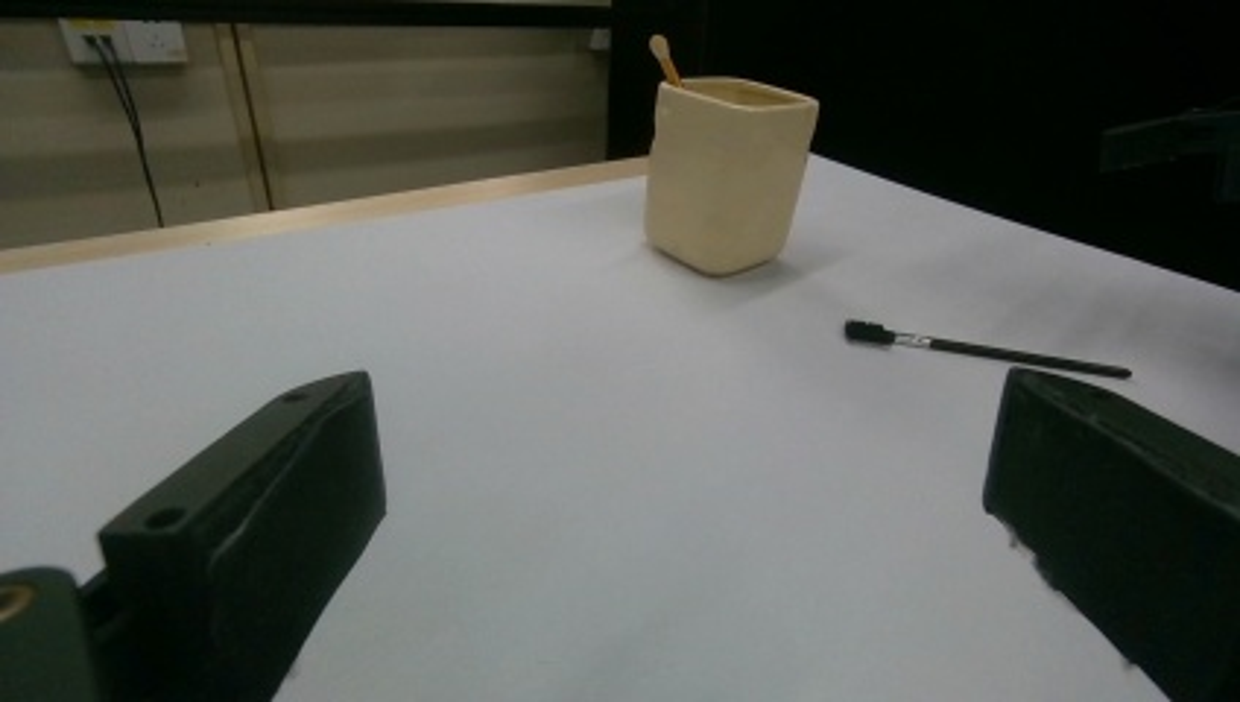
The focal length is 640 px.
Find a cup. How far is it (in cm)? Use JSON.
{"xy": [735, 124], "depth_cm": 36.4}
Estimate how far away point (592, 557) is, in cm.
22.1
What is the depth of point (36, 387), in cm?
26.7
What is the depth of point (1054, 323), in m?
0.412
